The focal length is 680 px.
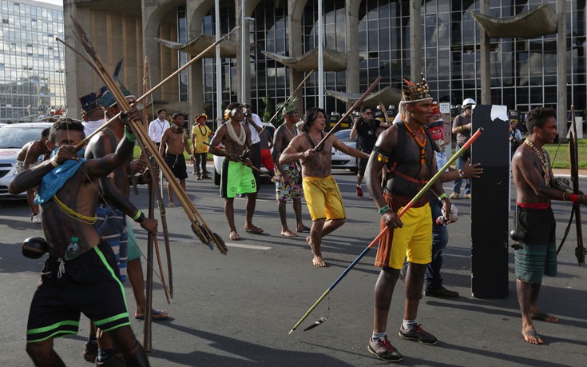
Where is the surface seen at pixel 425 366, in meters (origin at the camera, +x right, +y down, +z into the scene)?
(0.91, 1.27, 4.73)

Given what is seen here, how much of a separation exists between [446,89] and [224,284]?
3965 cm

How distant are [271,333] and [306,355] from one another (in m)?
0.57

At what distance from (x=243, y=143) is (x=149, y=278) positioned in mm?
5912

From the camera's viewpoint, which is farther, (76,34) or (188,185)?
(188,185)

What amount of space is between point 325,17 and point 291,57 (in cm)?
568

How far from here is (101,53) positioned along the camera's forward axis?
5794cm

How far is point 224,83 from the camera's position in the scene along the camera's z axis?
5256cm

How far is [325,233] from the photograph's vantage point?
8180 mm

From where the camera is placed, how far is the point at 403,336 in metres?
5.27

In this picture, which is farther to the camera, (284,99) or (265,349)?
(284,99)

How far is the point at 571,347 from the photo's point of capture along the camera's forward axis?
506 cm

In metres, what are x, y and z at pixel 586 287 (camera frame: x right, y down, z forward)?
(2.93, 1.04, 6.82)

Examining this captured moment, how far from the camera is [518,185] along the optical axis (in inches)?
216

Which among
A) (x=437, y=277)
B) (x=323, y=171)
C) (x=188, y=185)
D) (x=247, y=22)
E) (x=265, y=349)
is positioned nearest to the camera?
(x=265, y=349)

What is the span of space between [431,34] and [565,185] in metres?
41.2

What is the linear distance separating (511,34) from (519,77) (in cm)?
543

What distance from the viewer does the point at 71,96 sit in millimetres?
58281

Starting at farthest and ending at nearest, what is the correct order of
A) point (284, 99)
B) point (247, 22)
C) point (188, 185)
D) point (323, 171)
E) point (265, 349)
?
point (284, 99) > point (247, 22) > point (188, 185) > point (323, 171) > point (265, 349)

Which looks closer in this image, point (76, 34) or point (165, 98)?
point (76, 34)

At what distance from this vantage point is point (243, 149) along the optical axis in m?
10.1

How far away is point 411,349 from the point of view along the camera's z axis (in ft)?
16.6

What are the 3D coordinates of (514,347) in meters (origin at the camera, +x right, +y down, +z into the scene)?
(1.65, 1.22, 5.08)
